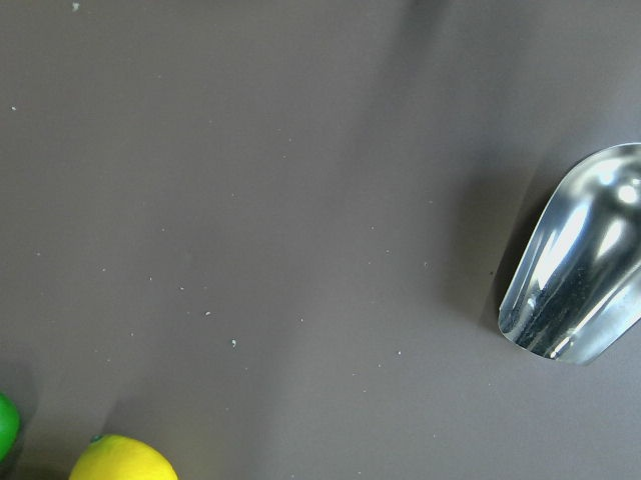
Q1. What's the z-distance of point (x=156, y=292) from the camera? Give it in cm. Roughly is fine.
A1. About 32 centimeters from the camera.

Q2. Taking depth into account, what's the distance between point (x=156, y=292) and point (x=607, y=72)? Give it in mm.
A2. It's about 348 millimeters.

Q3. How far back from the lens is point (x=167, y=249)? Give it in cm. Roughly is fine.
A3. 32 centimeters, roughly.

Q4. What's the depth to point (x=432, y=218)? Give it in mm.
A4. Close to 321 millimeters.

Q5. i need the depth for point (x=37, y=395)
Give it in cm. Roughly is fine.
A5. It's about 32 centimeters away.

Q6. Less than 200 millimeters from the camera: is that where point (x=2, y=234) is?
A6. No.

